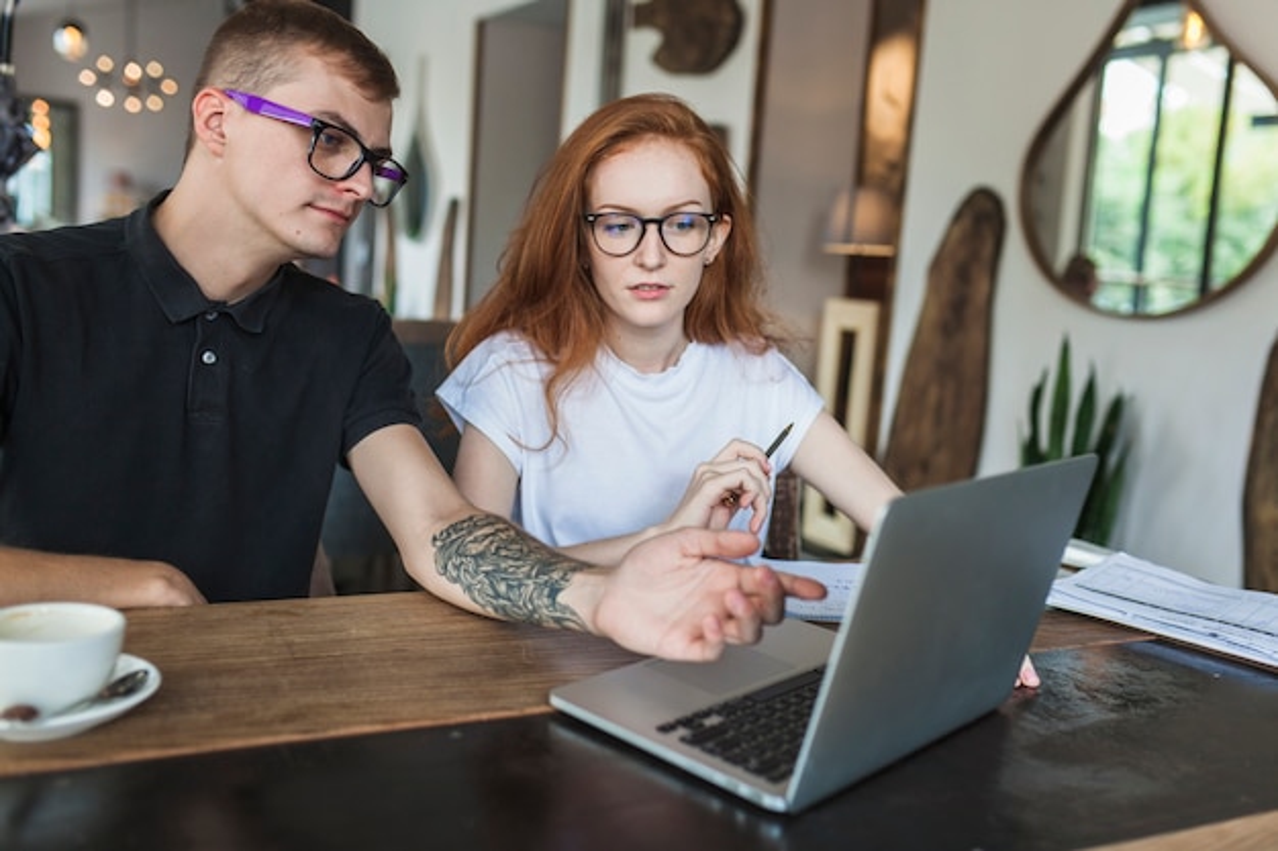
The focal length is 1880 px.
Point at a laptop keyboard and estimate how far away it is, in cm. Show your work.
Location: (756, 727)
Opposite edges: (658, 731), (811, 711)
Span in pixels = sqrt((811 - 658)^2 + (731 - 711)^2) = 154 px
Actual span: about 10.6 cm
Distance = focal length * actual span / span in pixels = 1880 * 10.6 / 154 = 129.4 cm
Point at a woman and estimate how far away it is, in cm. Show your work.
Location: (640, 352)
Opposite edges: (599, 111), (664, 527)
Span in pixels = sqrt((664 - 599)^2 + (527 - 111)^2) = 421 px
Actual span: about 42.6 cm
Distance = focal length * actual span / span in pixels = 1880 * 42.6 / 421 = 190.2 cm
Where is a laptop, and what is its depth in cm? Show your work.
Location: (876, 652)
Opposite edges: (660, 758), (1093, 472)
Span in pixels = sqrt((1093 - 660)^2 + (758 - 472)^2) = 519 px
Actual span: about 34.9 cm
Distance = focal length * actual span / span in pixels = 1880 * 34.9 / 519 = 126.4 cm
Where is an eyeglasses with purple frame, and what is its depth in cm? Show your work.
Location: (331, 147)
Opposite edges: (225, 88), (401, 188)
Span in pixels = sqrt((401 - 225)^2 + (188 - 88)^2) = 202 px
Actual span: about 18.6 cm
Distance = focal length * actual span / span in pixels = 1880 * 18.6 / 202 = 173.1 cm
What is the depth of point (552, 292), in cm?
189.5
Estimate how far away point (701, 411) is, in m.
1.951
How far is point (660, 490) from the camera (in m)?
1.916
